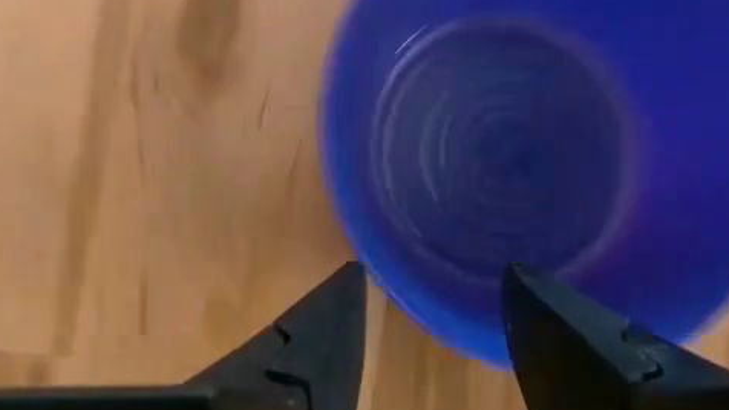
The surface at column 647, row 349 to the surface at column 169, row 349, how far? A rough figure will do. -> Somewhere around 5 inches.
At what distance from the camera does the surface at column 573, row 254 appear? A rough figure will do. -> I'd say 6 inches.
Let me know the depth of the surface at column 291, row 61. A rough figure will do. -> About 6 inches.
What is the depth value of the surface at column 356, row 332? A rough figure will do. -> 3 inches or so.
